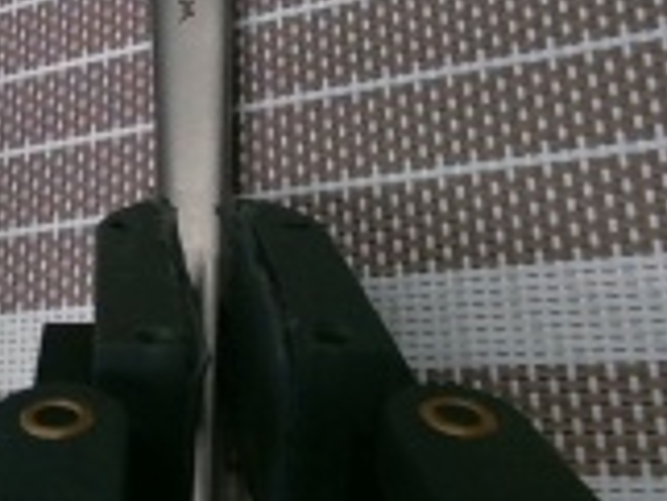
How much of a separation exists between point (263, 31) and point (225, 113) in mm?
14

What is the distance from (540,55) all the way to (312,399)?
0.06 meters

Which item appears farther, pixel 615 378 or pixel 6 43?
pixel 6 43

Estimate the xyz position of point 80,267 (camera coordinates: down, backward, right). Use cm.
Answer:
(0.2, -12.3, -3.5)

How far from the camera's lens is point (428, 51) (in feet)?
0.38

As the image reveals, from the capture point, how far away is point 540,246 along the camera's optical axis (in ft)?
0.36

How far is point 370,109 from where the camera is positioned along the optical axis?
0.385 feet

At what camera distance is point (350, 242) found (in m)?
0.11

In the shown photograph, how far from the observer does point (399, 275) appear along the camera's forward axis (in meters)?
0.11

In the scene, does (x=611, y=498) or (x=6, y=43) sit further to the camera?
(x=6, y=43)

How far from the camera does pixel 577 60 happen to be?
0.368ft

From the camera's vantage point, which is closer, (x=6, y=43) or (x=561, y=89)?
(x=561, y=89)

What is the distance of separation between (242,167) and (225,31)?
1.9 cm

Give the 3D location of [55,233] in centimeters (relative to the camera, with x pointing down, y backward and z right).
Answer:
(-0.2, -12.5, -4.0)

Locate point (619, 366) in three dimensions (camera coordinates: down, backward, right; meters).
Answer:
(0.012, -0.104, 0.029)

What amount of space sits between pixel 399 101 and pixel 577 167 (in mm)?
22

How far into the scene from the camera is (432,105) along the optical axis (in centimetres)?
11.5

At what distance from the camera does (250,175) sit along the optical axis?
118 millimetres

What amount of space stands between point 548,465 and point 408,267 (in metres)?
0.05

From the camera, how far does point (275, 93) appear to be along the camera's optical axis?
0.397ft
